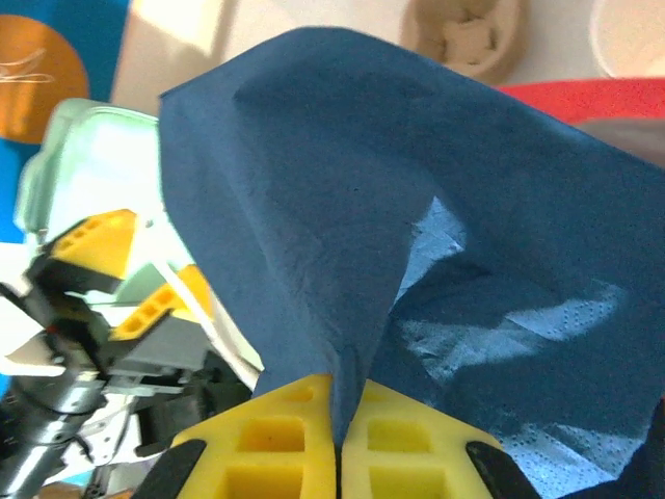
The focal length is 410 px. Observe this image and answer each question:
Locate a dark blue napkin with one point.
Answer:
(416,208)

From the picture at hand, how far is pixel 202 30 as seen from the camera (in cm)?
70.7

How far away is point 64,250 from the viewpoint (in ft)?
0.99

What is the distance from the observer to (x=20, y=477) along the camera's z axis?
10.58 inches

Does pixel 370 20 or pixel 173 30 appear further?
pixel 173 30

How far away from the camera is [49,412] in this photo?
266mm

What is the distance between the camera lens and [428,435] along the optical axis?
0.07 metres

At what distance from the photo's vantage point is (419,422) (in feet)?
0.23

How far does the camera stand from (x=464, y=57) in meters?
0.38

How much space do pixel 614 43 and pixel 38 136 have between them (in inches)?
26.15

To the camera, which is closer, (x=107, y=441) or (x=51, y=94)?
(x=107, y=441)

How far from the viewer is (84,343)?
0.27 m

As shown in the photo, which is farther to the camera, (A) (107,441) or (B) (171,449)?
(A) (107,441)

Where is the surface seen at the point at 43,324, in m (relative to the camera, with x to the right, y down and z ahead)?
(-0.187, 0.049, 0.263)

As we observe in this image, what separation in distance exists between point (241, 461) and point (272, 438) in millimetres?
14

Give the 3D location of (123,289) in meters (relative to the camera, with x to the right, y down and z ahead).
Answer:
(-0.275, 0.053, 0.538)

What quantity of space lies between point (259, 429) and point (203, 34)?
788 millimetres

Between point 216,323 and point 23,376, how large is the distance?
135mm
